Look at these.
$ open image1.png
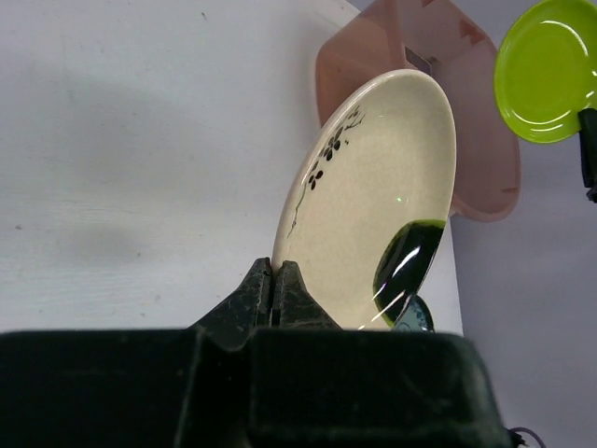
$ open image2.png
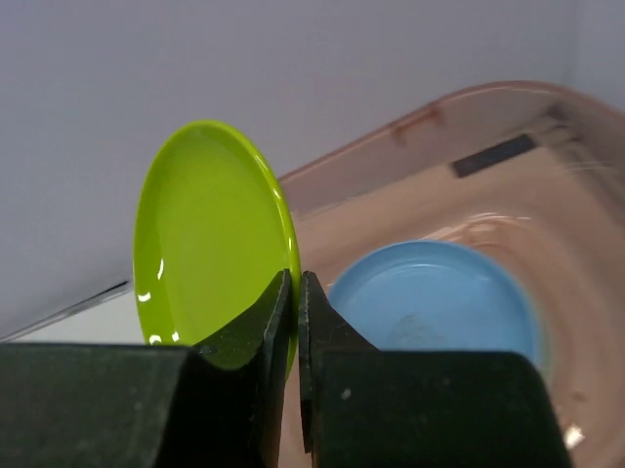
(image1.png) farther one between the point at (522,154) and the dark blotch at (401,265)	The point at (522,154).
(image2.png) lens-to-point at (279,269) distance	16.1 cm.
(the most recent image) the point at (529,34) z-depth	44.5 cm.
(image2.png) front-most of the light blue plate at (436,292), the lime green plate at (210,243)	The lime green plate.
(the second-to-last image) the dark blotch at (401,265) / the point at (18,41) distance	35.1 cm.
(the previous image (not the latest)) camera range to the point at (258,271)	12.7 cm.
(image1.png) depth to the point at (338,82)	51.1 cm.
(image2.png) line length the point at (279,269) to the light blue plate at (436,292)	25.9 cm.
